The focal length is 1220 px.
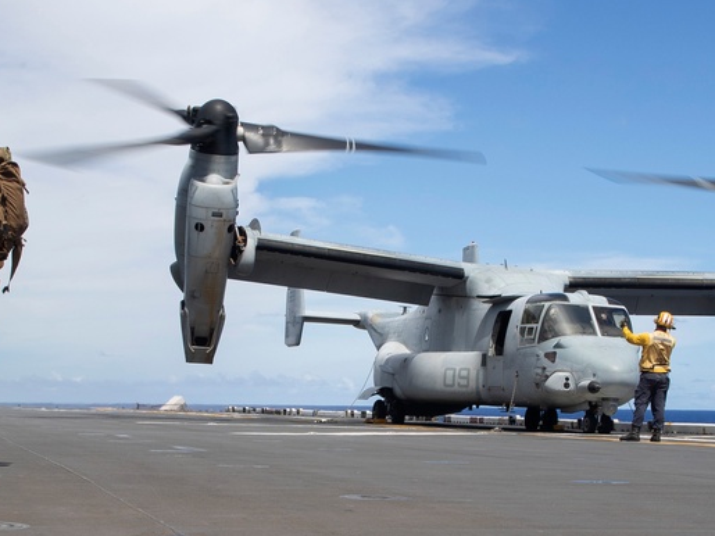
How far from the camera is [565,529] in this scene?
6366 mm

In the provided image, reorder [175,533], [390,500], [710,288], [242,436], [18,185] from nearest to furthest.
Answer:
1. [175,533]
2. [390,500]
3. [18,185]
4. [242,436]
5. [710,288]

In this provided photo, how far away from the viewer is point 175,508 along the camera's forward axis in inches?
270

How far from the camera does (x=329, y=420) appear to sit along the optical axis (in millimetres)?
37902

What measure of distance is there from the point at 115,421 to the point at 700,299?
15.2 meters

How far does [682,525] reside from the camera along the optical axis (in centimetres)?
664

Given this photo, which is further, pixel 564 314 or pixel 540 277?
pixel 540 277

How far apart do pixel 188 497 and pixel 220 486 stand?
847 mm

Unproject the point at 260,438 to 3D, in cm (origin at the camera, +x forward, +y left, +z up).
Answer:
(1649, 130, -227)

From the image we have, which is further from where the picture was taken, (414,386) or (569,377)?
(414,386)

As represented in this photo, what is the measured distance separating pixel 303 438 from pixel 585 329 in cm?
840

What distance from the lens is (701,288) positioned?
1124 inches

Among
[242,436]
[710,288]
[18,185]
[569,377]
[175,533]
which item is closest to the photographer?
[175,533]

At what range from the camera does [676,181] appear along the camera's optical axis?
27.3 m

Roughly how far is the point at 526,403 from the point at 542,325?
1.73 metres

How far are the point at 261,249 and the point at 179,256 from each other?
6.36ft

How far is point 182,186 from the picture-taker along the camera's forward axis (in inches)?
989

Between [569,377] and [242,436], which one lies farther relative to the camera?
[569,377]

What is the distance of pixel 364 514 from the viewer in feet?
22.5

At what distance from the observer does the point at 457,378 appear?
27971 millimetres

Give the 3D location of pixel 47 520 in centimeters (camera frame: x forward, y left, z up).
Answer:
(621, 155, -126)

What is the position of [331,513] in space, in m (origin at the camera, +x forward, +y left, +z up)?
(6.87, 0.15, -1.36)

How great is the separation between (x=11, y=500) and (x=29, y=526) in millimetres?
1216
